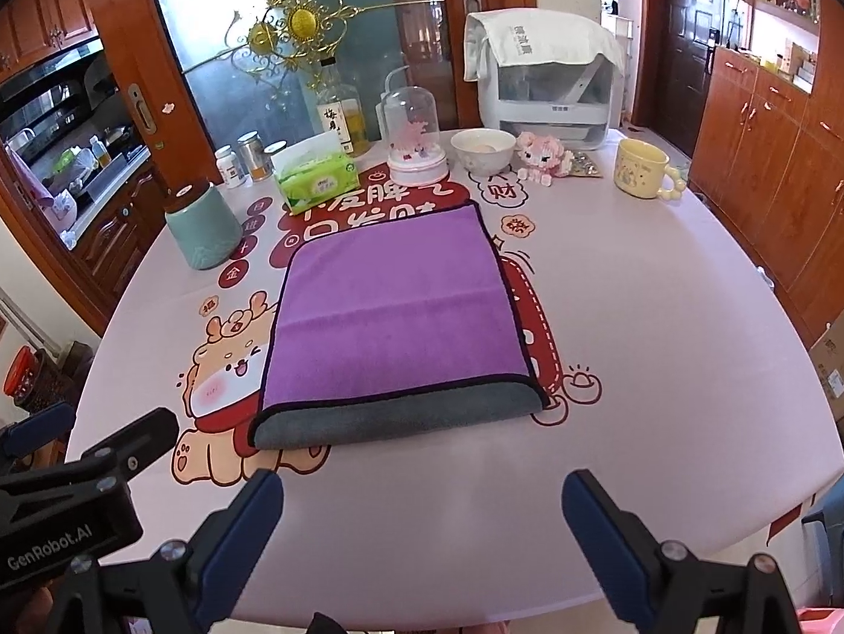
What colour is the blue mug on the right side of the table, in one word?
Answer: Yellow
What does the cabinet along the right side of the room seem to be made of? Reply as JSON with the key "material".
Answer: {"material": "wood"}
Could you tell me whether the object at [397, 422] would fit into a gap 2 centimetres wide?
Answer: Nope.
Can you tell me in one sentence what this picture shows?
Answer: A towel with a folded near edge lies on a round table covered with a cartoon-printed cloth, with a mug, a bowl, tissues and other household items along the far side and gripper jaws in the foreground.
